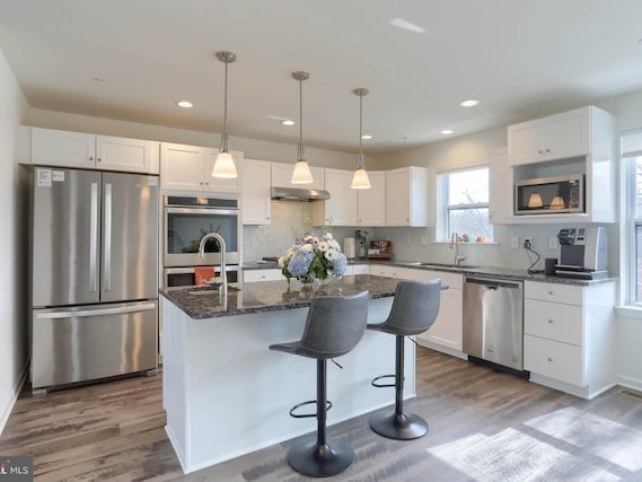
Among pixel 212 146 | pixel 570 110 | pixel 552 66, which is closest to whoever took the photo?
pixel 552 66

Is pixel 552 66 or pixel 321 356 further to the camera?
pixel 552 66

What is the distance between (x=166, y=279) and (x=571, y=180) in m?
3.74

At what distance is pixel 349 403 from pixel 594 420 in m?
1.71

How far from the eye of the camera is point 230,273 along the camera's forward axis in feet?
13.1

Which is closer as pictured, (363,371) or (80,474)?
(80,474)

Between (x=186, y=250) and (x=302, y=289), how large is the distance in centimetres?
172

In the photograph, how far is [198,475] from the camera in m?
2.05

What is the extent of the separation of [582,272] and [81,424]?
3.96 metres

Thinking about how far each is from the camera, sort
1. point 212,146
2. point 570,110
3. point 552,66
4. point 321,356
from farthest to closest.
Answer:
point 212,146, point 570,110, point 552,66, point 321,356

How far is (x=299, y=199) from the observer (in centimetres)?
504

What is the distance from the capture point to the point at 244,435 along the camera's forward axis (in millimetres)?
2265

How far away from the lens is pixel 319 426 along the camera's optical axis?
2197mm

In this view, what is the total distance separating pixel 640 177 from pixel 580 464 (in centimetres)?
245

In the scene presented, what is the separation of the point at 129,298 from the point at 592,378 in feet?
13.0

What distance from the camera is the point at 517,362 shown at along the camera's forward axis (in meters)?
3.44

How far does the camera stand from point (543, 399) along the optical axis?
3.05 metres

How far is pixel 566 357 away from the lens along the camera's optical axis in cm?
311

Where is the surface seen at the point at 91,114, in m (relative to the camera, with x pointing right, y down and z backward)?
(-2.28, -1.25, -3.77)

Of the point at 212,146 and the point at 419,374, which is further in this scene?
the point at 212,146

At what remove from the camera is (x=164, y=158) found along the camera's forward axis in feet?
12.2

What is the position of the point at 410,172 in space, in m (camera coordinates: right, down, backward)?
(1.14, -0.88, -4.91)

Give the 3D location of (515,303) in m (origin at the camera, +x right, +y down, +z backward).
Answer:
(1.73, 0.55, -3.44)
